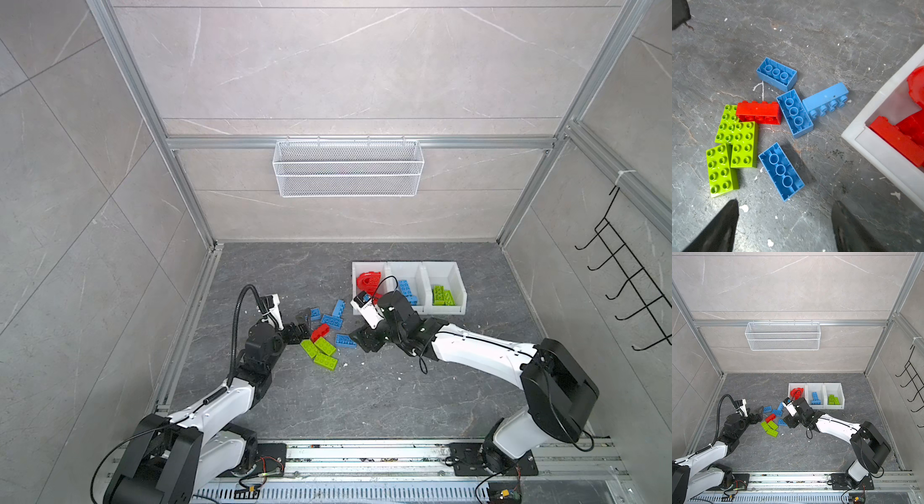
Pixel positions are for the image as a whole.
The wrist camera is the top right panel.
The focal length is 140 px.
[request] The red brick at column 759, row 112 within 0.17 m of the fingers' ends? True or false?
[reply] True
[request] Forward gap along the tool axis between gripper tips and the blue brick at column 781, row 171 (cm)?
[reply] Approx. 8.0 cm
